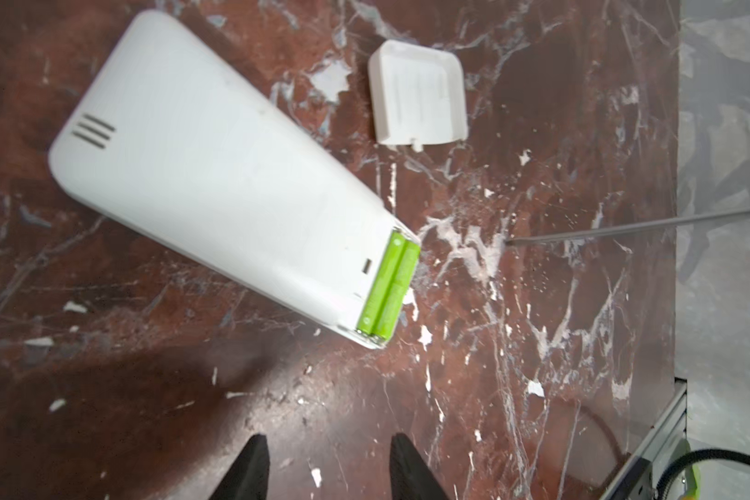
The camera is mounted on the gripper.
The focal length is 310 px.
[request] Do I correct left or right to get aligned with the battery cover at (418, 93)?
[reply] right
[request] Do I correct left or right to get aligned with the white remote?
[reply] left
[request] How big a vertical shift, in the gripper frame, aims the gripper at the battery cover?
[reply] 0.094 m up
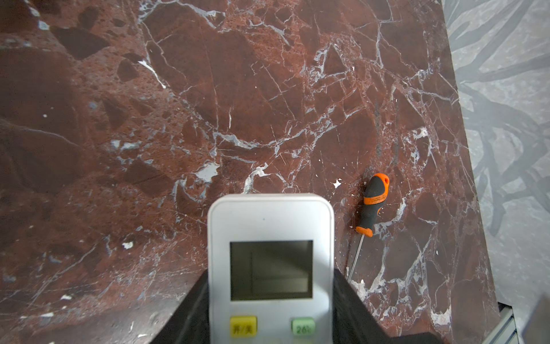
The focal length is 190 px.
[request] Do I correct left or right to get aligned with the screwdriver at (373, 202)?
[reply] right
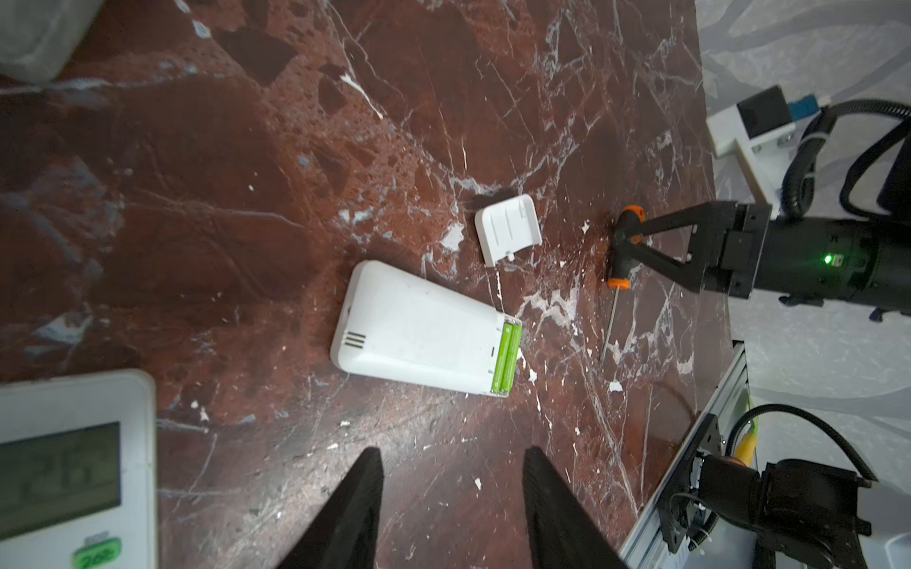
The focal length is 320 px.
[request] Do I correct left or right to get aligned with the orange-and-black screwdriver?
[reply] right
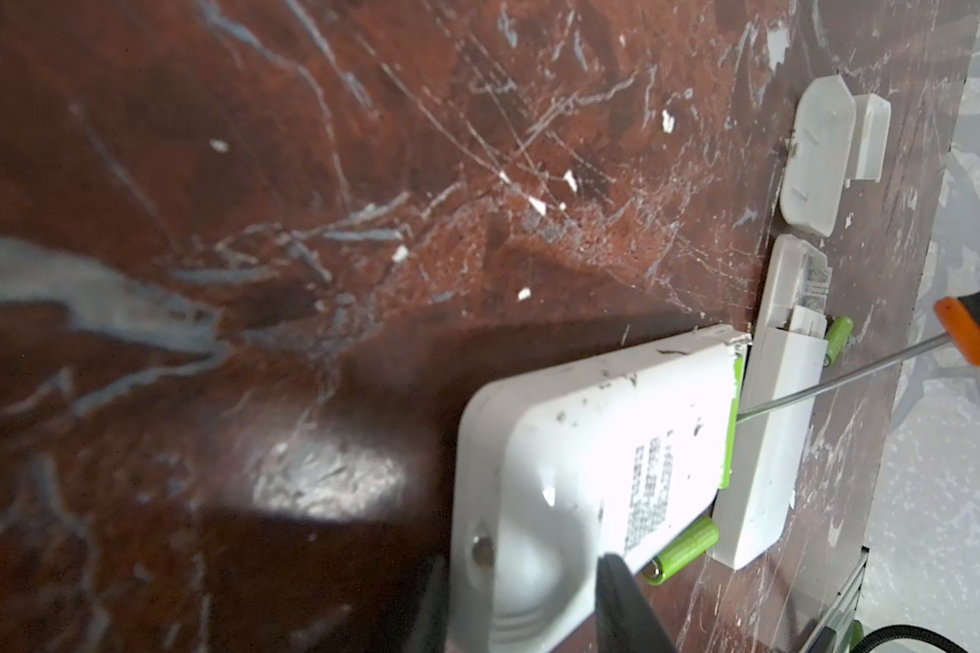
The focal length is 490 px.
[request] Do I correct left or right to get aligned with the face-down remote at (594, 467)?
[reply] right
